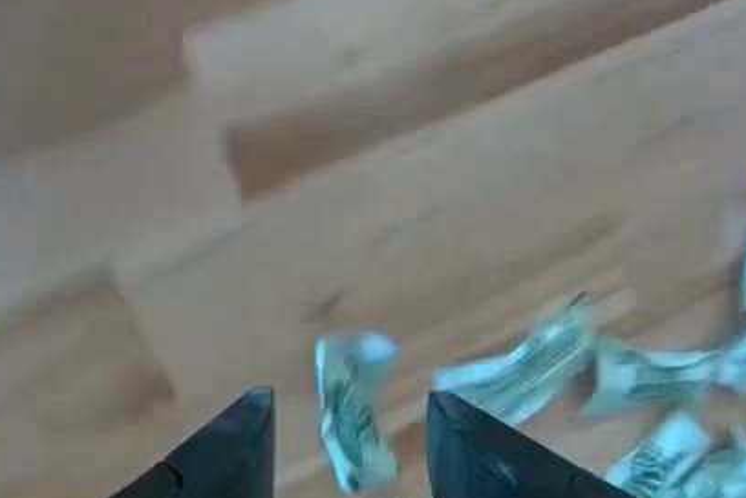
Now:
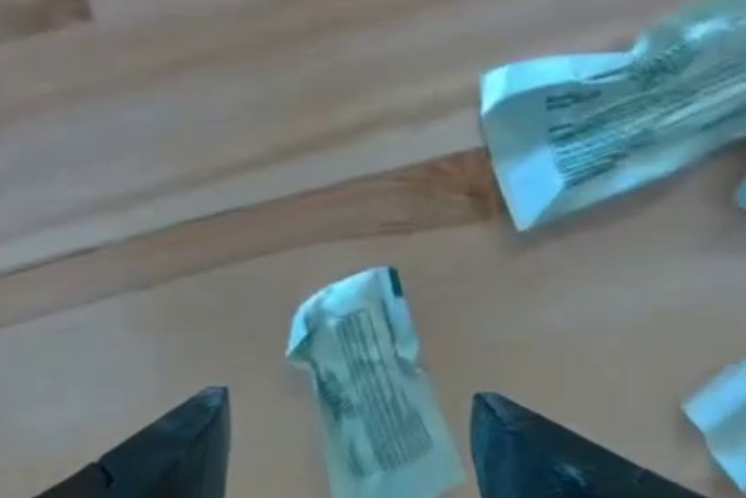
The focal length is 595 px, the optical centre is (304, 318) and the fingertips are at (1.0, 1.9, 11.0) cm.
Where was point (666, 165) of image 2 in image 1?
[542, 402]
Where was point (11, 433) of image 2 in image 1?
out of view
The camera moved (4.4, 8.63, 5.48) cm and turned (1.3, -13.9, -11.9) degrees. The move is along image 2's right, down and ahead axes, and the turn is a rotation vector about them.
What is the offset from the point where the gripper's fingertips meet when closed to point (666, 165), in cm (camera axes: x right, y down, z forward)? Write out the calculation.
Same point in image 1: (542, 402)
Lens distortion: small
Without the rotation = (542, 402) rotated by (-1.3, 13.9, 11.9) degrees = (703, 499)
Disparity in y = 499 − 165 = 334 px
Pixels from centre = 499 − 318 = 181 px
Depth = (focal length × move down − pixels from centre × move ahead) / disparity = (595 × 8.63 − 181 × 5.48) / 334 = (5134.85 − 991.88) / 334 = 4142.97 / 334 = 12.4 cm
Right of the camera = (x − centre x) × depth / focal length = (666 − 304) × 12.4 / 595 = 7.5 cm
Down from the camera = (y − centre y) × depth / focal length = (165 − 318) × 12.4 / 595 = -3.2 cm
From the fingertips = (right, down, depth) − fingertips = (7.5, -3.2, 12.4) − (1.0, 1.9, 11.0) = (6.5, -5.1, 1.4) cm
Between the fingers? no
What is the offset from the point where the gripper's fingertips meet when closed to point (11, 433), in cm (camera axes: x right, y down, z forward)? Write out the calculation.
Same point in image 1: out of view, so can't triangulate
Depth ≈ 14.9 cm
Right of the camera = (x − centre x) × depth / focal length = (11 − 304) × 14.9 / 595 = -7.3 cm
Down from the camera = (y − centre y) × depth / focal length = (433 − 318) × 14.9 / 595 = 2.9 cm
From the fingertips = (right, down, depth) − fingertips = (-7.3, 2.9, 14.9) − (1.0, 1.9, 11.0) = (-8.3, 1.0, 3.9) cm
Between the fingers? no
